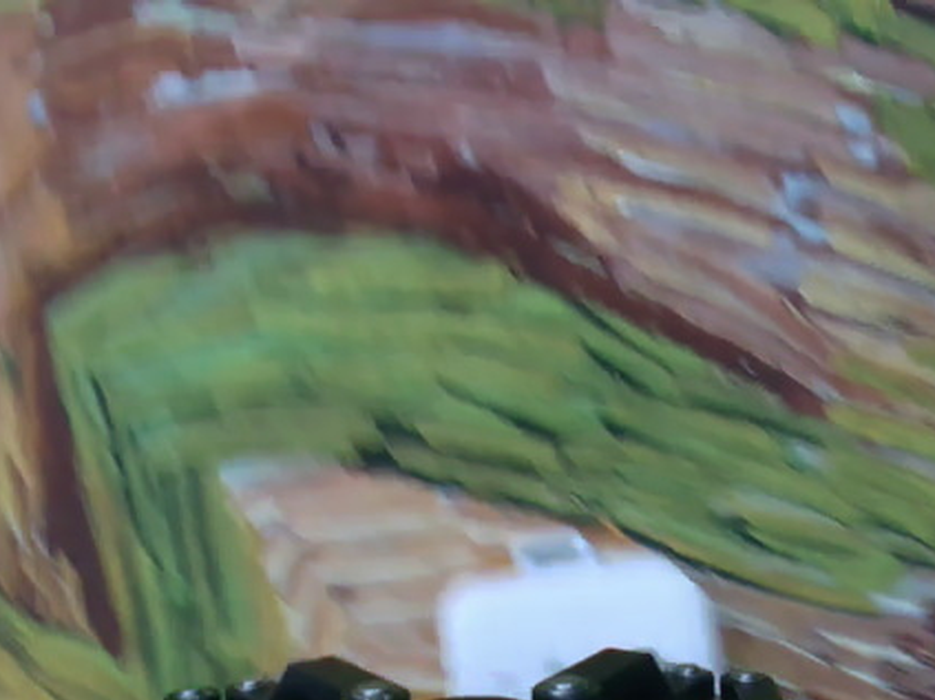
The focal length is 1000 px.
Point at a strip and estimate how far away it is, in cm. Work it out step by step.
Location: (575, 619)
Edge pixels: (435, 627), (700, 591)
Size in pixels = √((700 − 435)² + (627 − 591)²) = 267 px
Real size ≈ 7.1 cm
Distance from the camera = focal length × real size / size in pixels = 1000 × 7.1 / 267 = 26.6 cm
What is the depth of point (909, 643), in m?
0.300
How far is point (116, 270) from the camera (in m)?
0.286
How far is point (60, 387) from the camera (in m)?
0.285
